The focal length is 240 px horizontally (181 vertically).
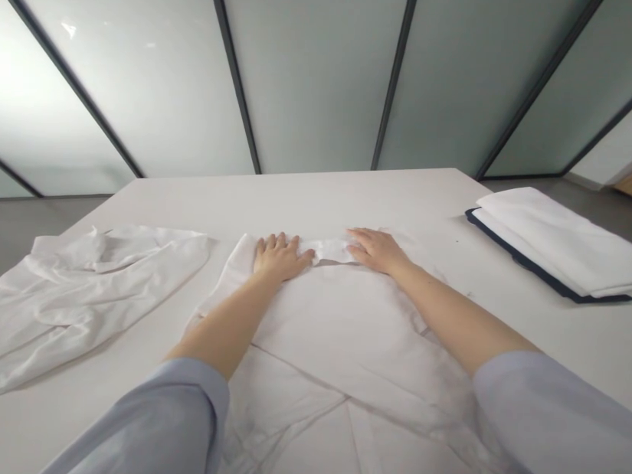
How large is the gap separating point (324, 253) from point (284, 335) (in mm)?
211

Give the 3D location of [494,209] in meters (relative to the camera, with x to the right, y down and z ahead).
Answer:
(0.400, -0.084, 0.545)

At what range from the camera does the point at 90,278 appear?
43.0 centimetres

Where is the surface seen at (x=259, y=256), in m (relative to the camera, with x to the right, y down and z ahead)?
(-0.114, 0.053, 0.481)

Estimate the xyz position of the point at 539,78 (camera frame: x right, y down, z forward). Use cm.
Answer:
(143.6, -135.2, 152.8)

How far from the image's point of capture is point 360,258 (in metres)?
0.469

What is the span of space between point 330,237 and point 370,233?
0.088 meters

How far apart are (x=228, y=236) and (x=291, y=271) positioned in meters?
0.258

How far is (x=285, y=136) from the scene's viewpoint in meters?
1.769

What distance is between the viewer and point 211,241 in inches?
22.05

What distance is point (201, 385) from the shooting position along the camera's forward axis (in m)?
0.241

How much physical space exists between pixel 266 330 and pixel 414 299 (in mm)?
245

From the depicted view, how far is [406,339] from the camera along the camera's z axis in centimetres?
35.6

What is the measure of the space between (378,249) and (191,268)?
1.238 feet

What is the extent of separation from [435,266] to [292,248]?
0.942 feet

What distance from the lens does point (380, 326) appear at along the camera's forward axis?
1.215 feet

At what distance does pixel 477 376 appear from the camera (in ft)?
0.909

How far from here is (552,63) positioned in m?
1.458
